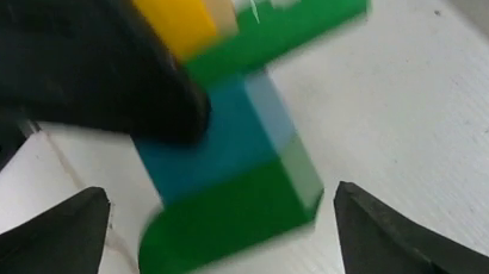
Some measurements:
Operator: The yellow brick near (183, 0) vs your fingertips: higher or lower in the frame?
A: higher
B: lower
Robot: A
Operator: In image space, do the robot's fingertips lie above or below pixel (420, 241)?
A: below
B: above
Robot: B
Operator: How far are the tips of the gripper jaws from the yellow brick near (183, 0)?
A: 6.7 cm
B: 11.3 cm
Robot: A
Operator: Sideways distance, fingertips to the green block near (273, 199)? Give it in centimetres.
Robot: right by 1.3 cm
